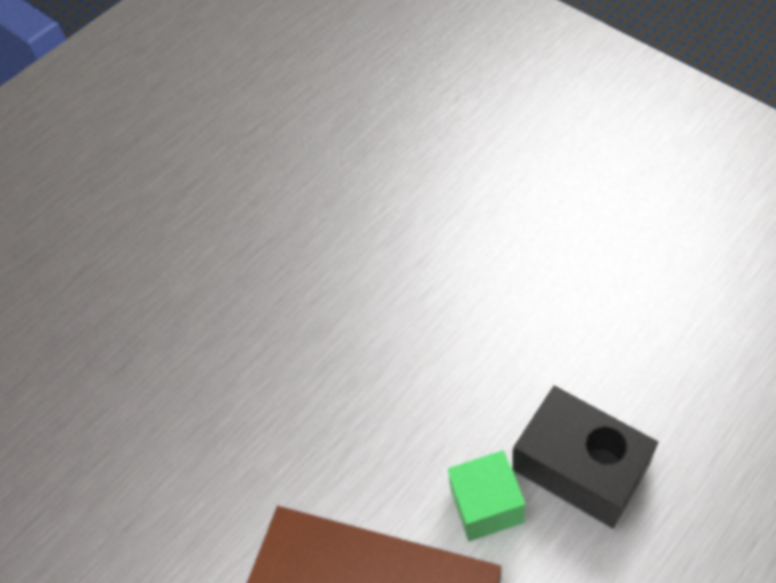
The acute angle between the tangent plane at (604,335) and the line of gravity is 90°.
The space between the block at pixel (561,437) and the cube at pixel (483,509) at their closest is 0.004 m.
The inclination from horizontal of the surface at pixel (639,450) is 1°.
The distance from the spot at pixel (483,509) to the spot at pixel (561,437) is 0.059 m.
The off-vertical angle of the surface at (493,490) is 90°.
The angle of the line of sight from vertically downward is 33°.
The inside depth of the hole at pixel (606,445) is 0.033 m.
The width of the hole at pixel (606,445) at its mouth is 0.023 m.
